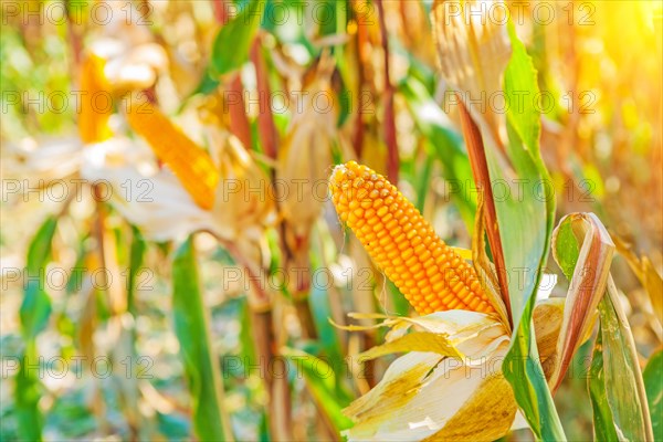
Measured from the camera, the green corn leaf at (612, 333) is 90.7 cm away.
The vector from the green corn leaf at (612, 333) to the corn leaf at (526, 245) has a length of 10.9 cm.
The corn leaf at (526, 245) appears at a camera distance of 86.5 cm.
